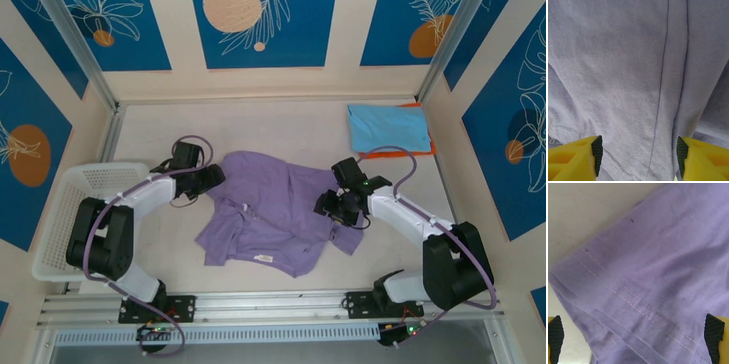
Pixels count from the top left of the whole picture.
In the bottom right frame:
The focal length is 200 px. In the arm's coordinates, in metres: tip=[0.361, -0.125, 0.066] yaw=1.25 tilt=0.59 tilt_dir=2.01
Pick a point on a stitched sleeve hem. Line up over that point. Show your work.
Stitched sleeve hem: pixel (639, 308)
Spot straight below the gripper: (603, 301)
Error right in the image ~ 0.030 m
Error up in the image ~ -0.011 m
Image right, in the arm's axes = (cos(yaw), sin(yaw)) = (cos(1.25), sin(1.25)) = (0.315, 0.949)
Image up, in the arm's axes = (-sin(yaw), cos(yaw)) = (-0.949, 0.315)
Move = error right * image right + error up * image up = 0.030 * (0.315, 0.949) + (-0.011) * (-0.949, 0.315) = (0.020, 0.025) m
Goal = tip + move = (0.361, -0.125) + (0.020, 0.025) = (0.381, -0.100) m
Length of the move = sqrt(0.020**2 + 0.025**2) = 0.032 m
Lined up already (within 0.02 m)? 0.032 >= 0.02, so no
